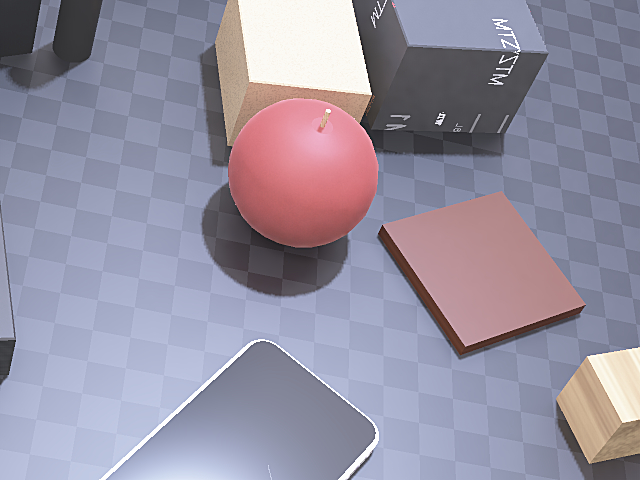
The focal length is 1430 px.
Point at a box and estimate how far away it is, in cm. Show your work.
Location: (289, 57)
Edges: (219, 74), (363, 56)
Size in the image = √((363 − 219)² + (74 − 56)²) = 145 px
Physical size ≈ 7.9 cm
Distance from the camera = focal length × physical size ÷ size in the image = 1430 × 7.9 ÷ 145 = 77.9 cm
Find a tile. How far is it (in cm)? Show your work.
Location: (481, 271)
Edges: (440, 208), (524, 332)
Size in the image = √((524 − 440)² + (332 − 208)²) = 150 px
Physical size ≈ 8.0 cm
Distance from the camera = focal length × physical size ÷ size in the image = 1430 × 8.0 ÷ 150 = 76.3 cm
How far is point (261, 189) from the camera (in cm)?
66.3
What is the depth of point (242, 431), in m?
0.620
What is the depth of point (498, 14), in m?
0.765
